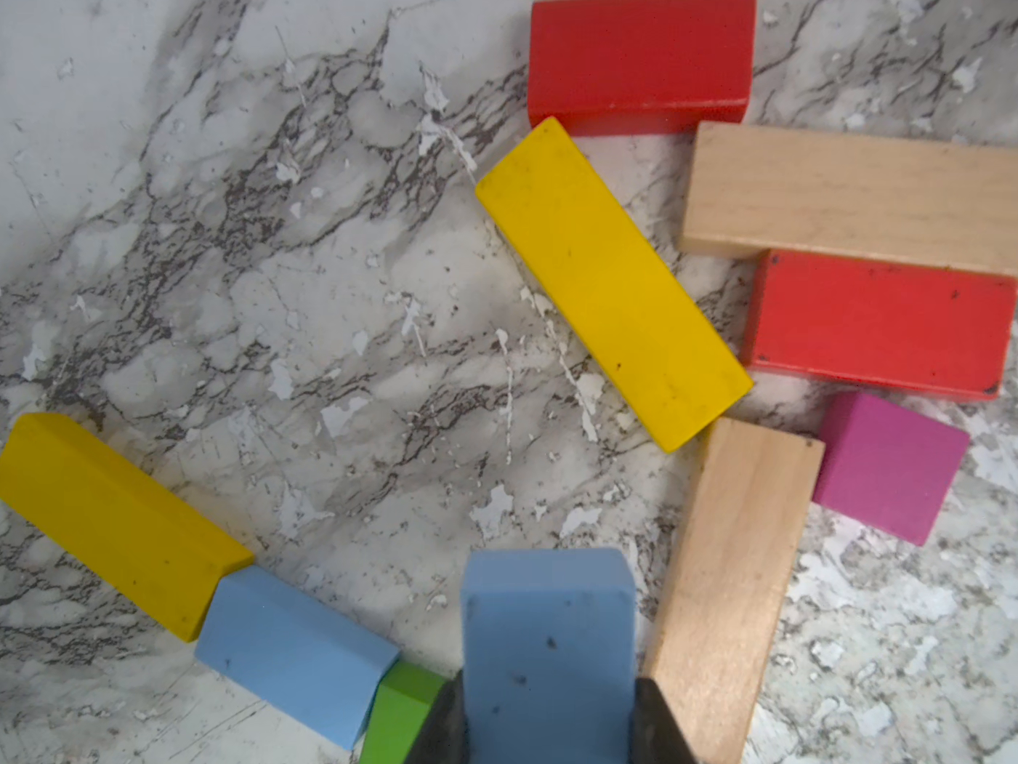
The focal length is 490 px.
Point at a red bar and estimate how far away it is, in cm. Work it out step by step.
Location: (642, 61)
Opposite edges: (529, 71), (752, 57)
Size in the image = sqrt((752 - 529)^2 + (71 - 57)^2) = 223 px
True size ≈ 6.0 cm
Depth = focal length * true size / size in the image = 490 * 6.0 / 223 = 13.2 cm
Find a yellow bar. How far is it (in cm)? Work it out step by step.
Location: (642, 328)
Opposite edges: (511, 151), (711, 421)
Size in the image = sqrt((711 - 511)^2 + (421 - 151)^2) = 336 px
True size ≈ 9.1 cm
Depth = focal length * true size / size in the image = 490 * 9.1 / 336 = 13.3 cm
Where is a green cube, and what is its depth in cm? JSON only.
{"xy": [410, 685], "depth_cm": 15.5}
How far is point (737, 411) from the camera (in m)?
0.148
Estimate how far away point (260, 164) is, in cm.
16.7
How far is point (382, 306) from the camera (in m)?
0.163
